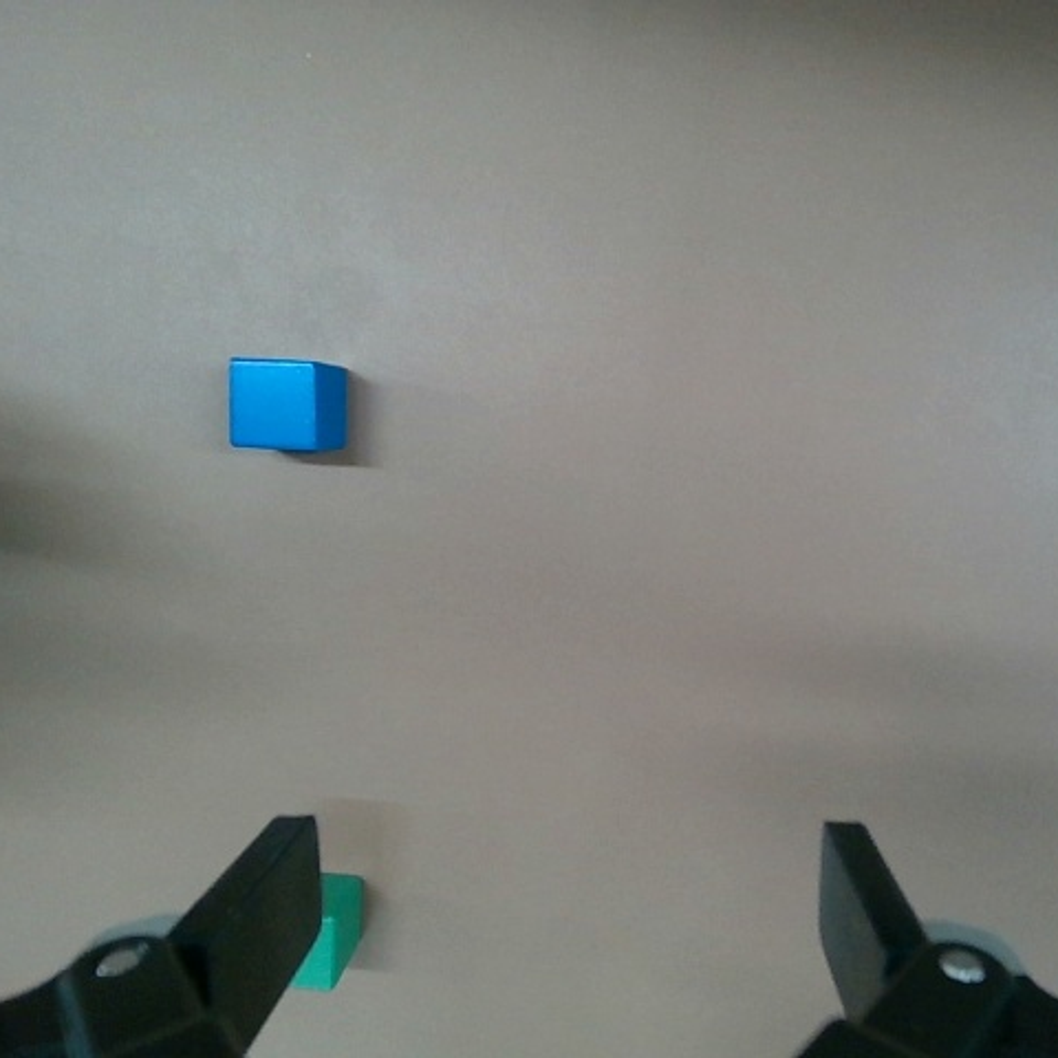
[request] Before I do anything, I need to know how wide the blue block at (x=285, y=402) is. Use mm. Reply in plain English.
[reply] 64 millimetres wide.
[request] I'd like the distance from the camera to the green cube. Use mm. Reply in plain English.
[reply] Somewhere near 547 millimetres.
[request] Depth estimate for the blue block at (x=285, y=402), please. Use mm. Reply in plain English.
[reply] It's 480 millimetres away.
